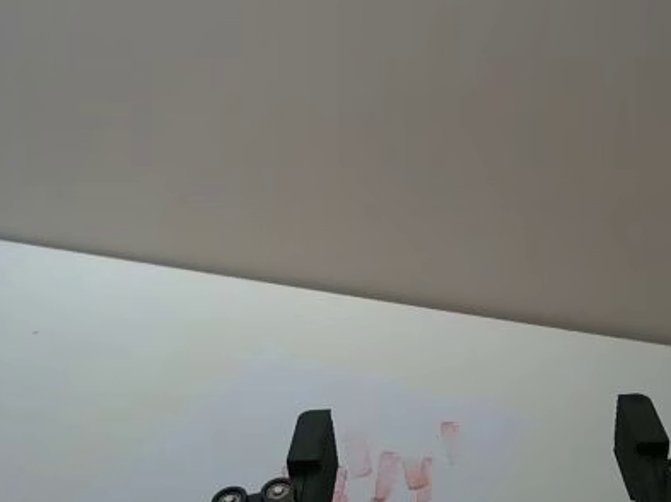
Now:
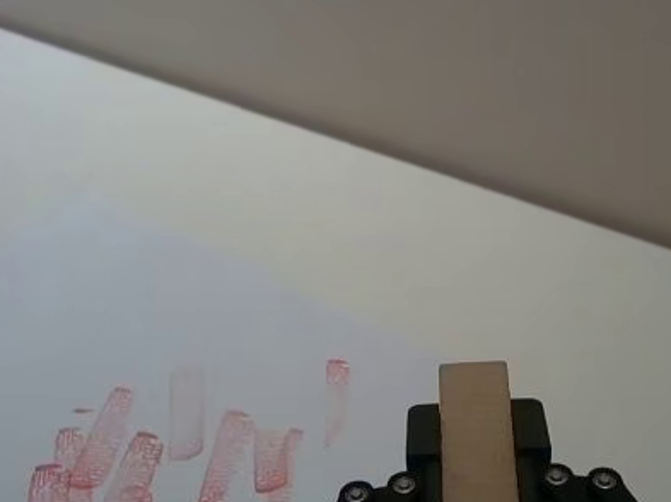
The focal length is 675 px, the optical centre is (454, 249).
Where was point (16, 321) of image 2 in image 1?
[241, 416]
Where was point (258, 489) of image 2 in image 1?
[410, 488]
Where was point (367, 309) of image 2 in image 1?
[462, 394]
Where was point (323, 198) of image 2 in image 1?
[421, 338]
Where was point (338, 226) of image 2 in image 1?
[434, 351]
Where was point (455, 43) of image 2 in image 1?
[495, 228]
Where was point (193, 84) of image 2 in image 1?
[321, 285]
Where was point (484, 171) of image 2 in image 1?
[526, 312]
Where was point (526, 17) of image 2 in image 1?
[537, 205]
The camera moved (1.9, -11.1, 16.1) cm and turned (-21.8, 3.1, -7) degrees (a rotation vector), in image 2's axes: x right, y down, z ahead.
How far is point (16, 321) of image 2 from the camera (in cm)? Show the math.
In image 1: (241, 416)
Lens distortion: small
With the camera's turn undone = (241, 416) rotated by (21.8, -3.1, 7) degrees = (200, 127)
Disparity in y = 127 - 321 = -194 px
Pixels from centre = 127 - 249 = -122 px
Depth = (focal length · move down - pixels from centre · move ahead) / disparity = (675 · (-11.1) - (-122) · 16.1) / (-194) = (-7492.5 - (-1964.2)) / (-194) = -5528.3 / (-194) = 28.5 cm
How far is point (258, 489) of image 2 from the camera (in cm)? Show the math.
In image 1: (410, 488)
Lens distortion: small
With the camera's turn undone = (410, 488) rotated by (21.8, -3.1, 7) degrees = (364, 214)
Disparity in y = 214 - 489 = -275 px
Pixels from centre = 214 - 249 = -35 px
Depth = (focal length · move down - pixels from centre · move ahead) / disparity = (675 · (-11.1) - (-35) · 16.1) / (-275) = (-7492.5 - (-563.5)) / (-275) = -6929 / (-275) = 25.2 cm
